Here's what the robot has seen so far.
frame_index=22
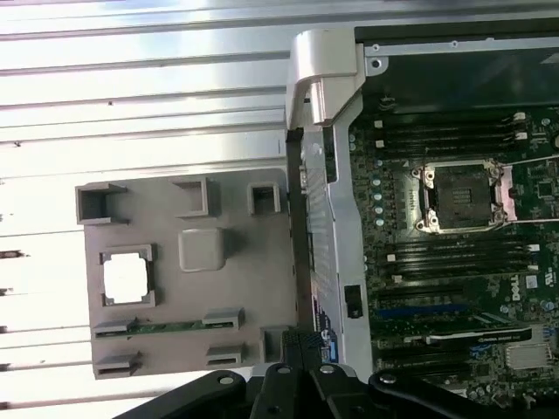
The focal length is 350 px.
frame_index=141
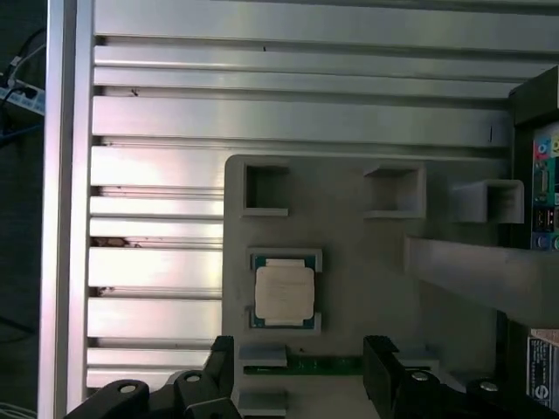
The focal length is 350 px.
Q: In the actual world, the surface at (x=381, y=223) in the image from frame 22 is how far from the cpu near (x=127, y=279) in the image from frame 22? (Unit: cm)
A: 26.3
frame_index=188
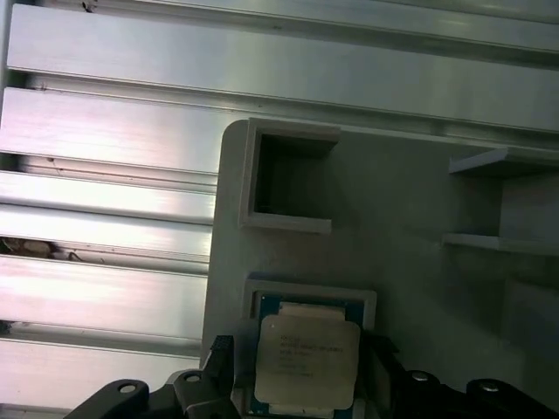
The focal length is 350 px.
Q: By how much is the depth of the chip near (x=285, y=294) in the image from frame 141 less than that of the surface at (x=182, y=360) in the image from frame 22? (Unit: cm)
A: 11.0
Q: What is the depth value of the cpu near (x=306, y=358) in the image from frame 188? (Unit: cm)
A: 14.5
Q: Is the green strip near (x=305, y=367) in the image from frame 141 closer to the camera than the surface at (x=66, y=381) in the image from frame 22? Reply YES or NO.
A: YES
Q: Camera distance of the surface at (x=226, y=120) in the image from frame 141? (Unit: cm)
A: 27.0
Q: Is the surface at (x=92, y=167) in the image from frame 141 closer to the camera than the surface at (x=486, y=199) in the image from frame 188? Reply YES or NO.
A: NO
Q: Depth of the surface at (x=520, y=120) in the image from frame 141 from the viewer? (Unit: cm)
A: 25.5
